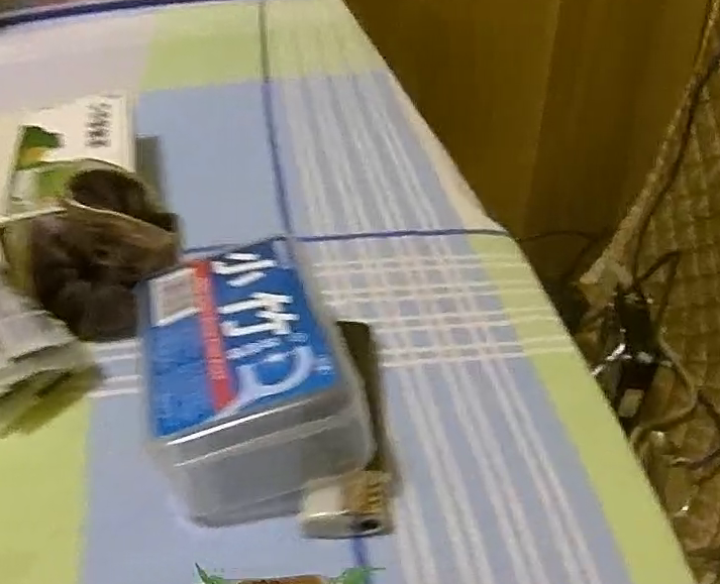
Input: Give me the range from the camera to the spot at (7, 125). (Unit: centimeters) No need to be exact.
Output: 40cm from the camera.
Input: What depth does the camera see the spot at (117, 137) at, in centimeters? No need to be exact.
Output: 31cm, roughly.
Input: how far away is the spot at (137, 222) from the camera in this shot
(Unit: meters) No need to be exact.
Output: The spot at (137, 222) sits about 0.24m away.
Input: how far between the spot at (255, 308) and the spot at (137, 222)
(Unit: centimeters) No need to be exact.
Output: 6cm or so.
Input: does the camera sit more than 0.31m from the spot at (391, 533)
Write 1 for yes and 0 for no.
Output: 0
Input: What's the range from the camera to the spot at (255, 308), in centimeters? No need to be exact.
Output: Around 21cm.
